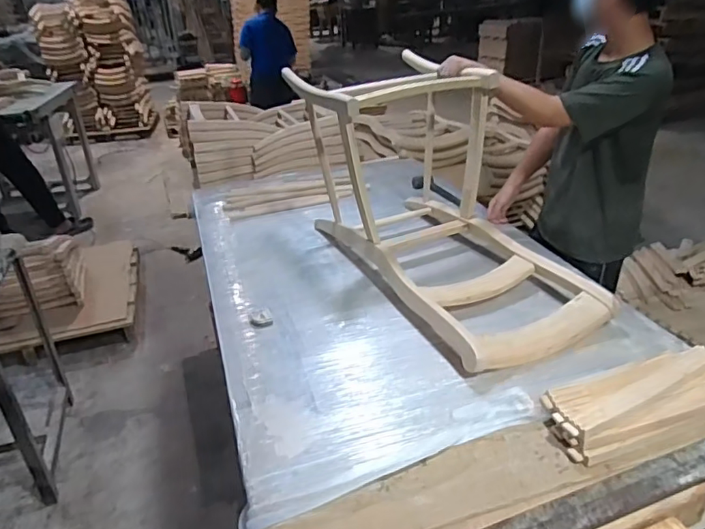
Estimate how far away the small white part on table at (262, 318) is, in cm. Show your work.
Edges: (248, 318), (272, 318)
Physical size ≈ 6.4 cm
Size in pixels = 272 − 248 = 24 px
Focal length ≈ 550 px
Distance = focal length × physical size ÷ size in pixels = 550 × 6.4 ÷ 24 = 146.7 cm
